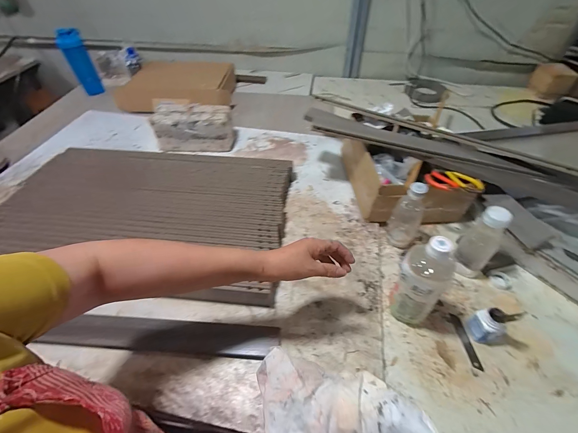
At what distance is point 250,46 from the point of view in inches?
52.76

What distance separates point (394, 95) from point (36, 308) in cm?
130.9

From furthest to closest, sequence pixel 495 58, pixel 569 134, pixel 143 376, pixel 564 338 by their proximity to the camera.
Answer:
pixel 495 58 > pixel 569 134 > pixel 564 338 > pixel 143 376

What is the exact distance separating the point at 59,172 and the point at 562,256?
121.8 centimetres

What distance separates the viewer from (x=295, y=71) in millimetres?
1365

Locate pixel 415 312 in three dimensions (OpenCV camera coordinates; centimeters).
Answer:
(22.2, 16.8, 49.3)

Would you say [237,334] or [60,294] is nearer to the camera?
[60,294]

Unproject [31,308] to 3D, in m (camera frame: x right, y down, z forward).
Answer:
(-0.221, 0.079, 0.241)

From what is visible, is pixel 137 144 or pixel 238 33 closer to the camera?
pixel 137 144

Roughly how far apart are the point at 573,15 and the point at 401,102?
678mm

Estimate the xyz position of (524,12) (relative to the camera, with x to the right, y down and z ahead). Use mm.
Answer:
(902, -782, 1073)

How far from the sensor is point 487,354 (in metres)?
0.495

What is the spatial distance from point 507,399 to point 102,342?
678 mm

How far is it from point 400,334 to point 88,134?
119.3cm

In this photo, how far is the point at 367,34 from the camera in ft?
3.889

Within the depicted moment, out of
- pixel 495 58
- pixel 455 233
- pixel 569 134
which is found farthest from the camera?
pixel 495 58

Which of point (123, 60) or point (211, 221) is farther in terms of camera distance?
point (123, 60)

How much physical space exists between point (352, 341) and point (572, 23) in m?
1.499

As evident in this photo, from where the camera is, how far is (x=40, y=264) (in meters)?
0.268

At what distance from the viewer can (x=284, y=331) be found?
508mm

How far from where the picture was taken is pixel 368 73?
1.319 m

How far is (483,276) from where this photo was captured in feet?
1.977

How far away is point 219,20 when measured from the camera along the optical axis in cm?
132.6
